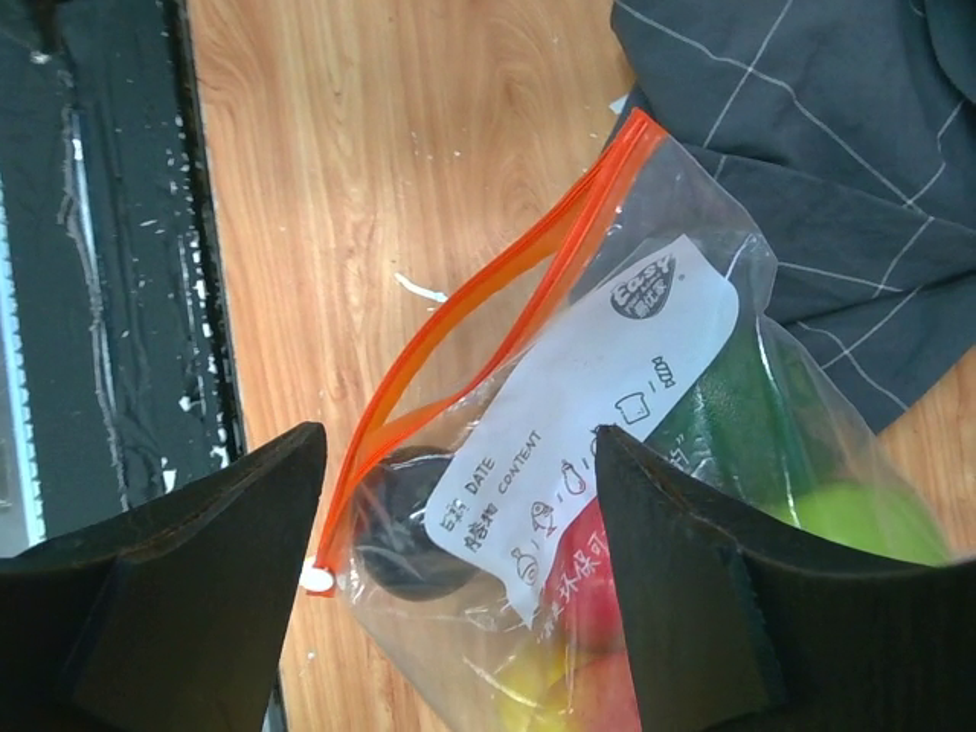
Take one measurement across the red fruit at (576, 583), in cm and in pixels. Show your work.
Real span ≈ 3.8 cm
Endpoints: (566, 530), (589, 650)
Span in pixels = sqrt((589 - 566)^2 + (650 - 530)^2) = 122 px
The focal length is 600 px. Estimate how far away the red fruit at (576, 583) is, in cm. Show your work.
Depth = focal length * real span / span in pixels = 600 * 3.8 / 122 = 18.7 cm
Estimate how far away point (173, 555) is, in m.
0.08
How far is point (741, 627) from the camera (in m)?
0.07
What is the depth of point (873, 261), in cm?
25.9
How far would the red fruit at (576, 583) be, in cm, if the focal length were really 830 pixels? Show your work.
Depth = focal length * real span / span in pixels = 830 * 3.8 / 122 = 25.9 cm
